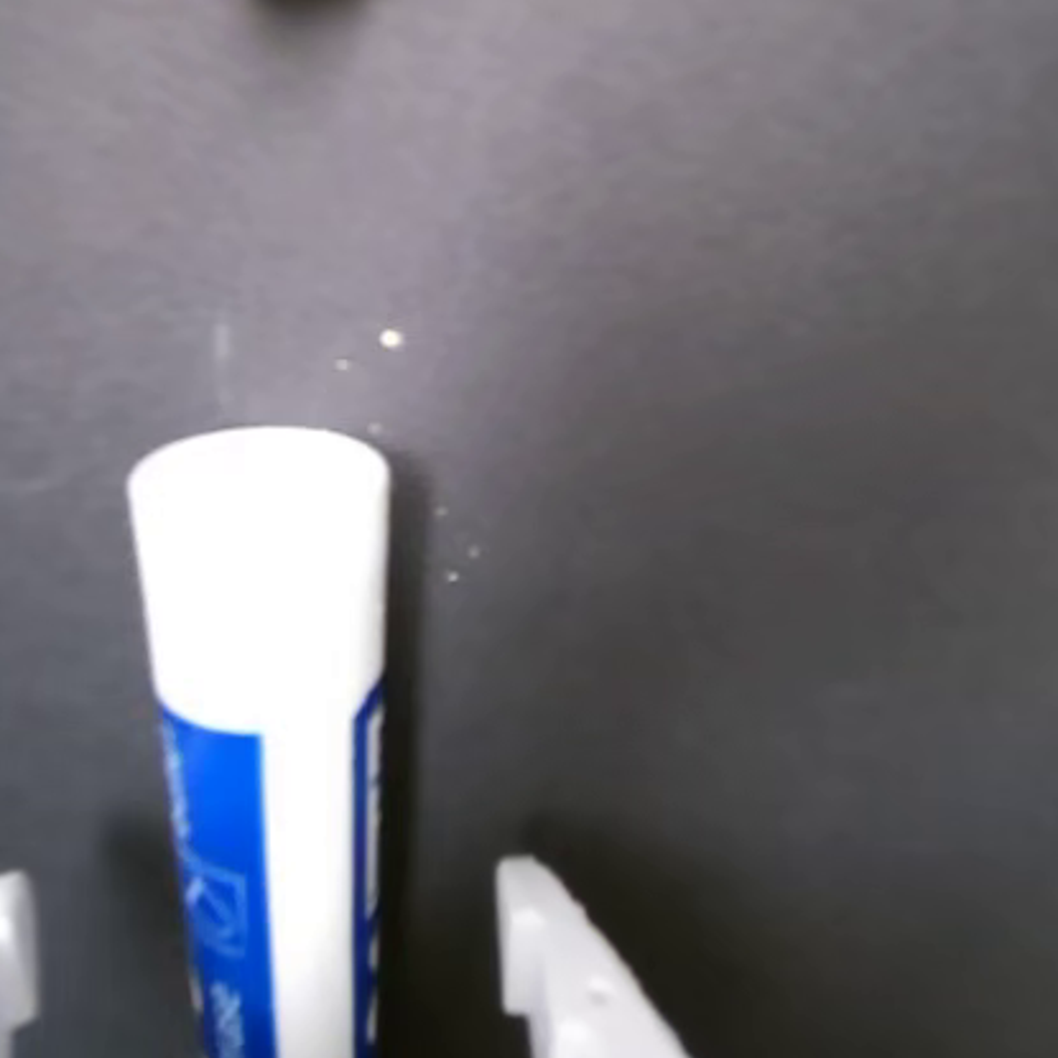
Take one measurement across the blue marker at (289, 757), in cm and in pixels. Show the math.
True size ≈ 1.6 cm
Opposite edges: (164, 757), (378, 757)
Apparent size = 378 - 164 = 214 px
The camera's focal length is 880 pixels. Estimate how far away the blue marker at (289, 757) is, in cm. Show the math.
Depth = focal length * true size / apparent size = 880 * 1.6 / 214 = 6.6 cm
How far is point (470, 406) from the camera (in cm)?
7.1
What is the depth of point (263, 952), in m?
0.072
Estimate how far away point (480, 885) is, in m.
0.090
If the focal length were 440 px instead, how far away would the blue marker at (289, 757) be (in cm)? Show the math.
Depth = focal length * true size / apparent size = 440 * 1.6 / 214 = 3.3 cm
